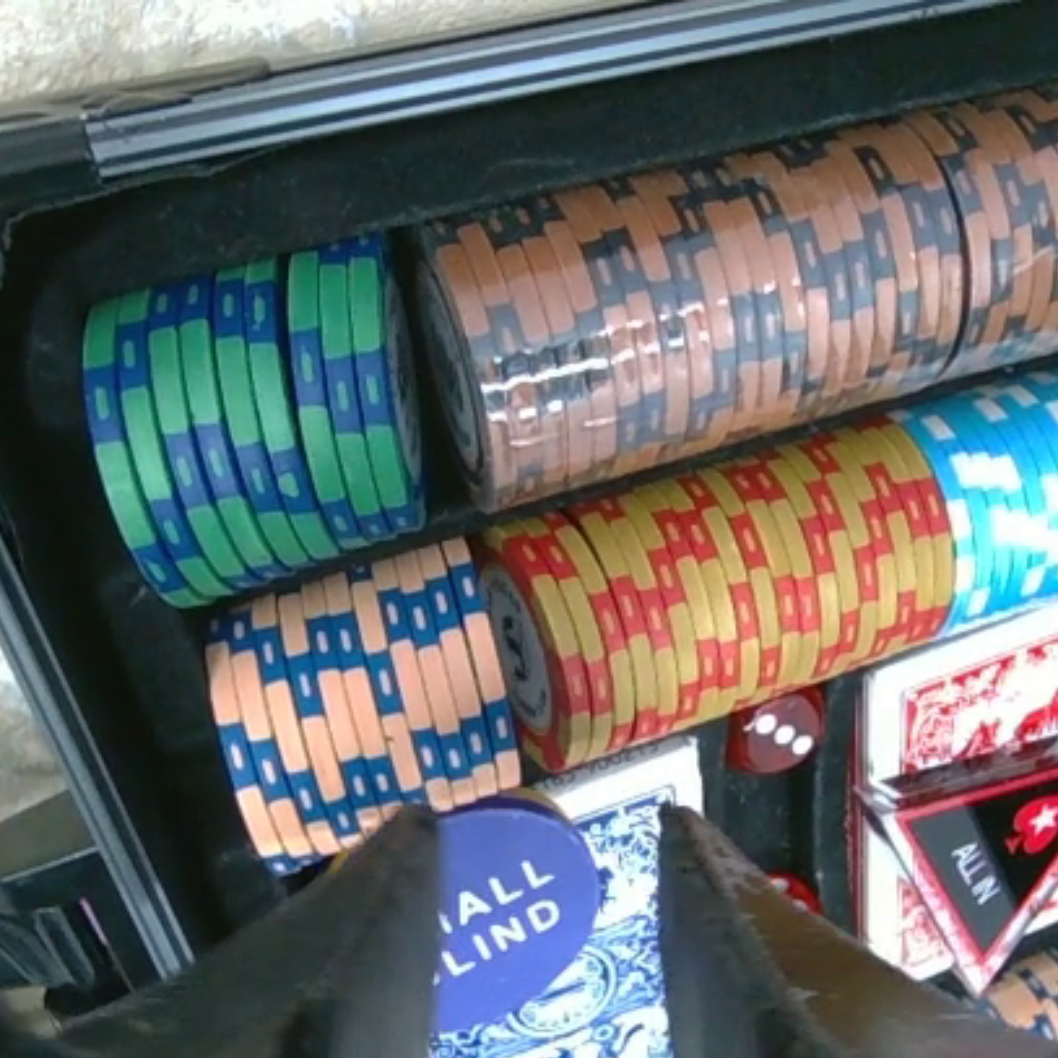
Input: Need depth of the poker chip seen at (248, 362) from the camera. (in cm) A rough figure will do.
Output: 13 centimeters
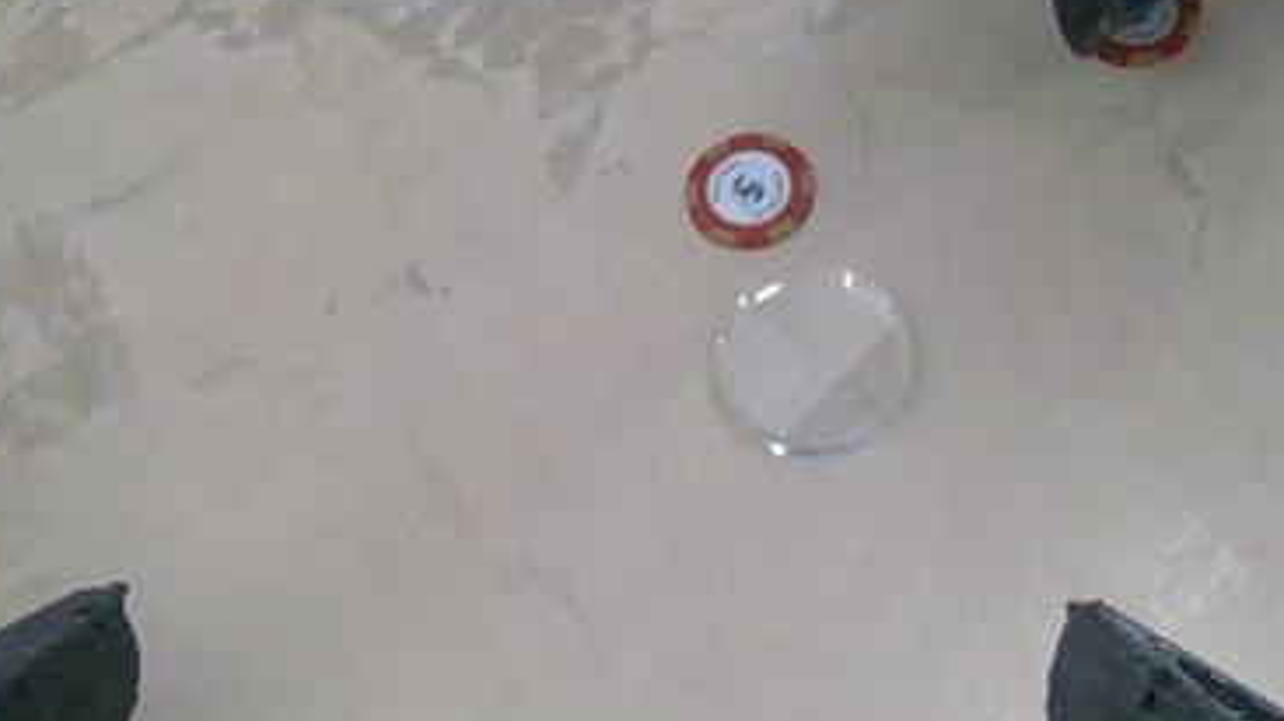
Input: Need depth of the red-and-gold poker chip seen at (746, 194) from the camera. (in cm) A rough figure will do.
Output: 47 centimeters
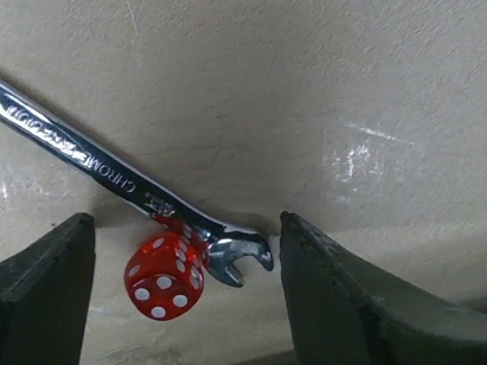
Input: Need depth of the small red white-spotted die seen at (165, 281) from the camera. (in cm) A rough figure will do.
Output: 14 centimeters
